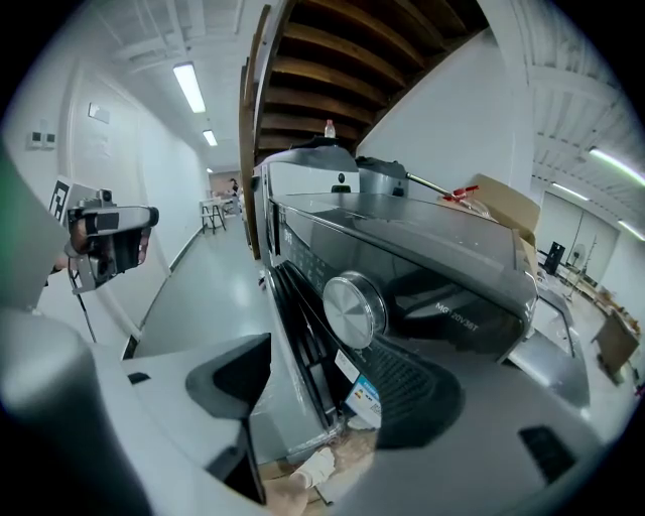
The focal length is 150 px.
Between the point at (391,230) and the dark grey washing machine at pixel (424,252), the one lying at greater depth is the point at (391,230).
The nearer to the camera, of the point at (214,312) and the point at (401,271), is the point at (401,271).
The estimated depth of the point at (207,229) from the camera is 126.3 in.
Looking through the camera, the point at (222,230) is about 122.5 in away.
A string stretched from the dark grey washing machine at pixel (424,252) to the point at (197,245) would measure 129.6 in.
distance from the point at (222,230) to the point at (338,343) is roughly 151.3 in
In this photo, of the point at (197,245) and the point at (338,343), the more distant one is the point at (197,245).
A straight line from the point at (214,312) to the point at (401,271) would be 56.4 in long.
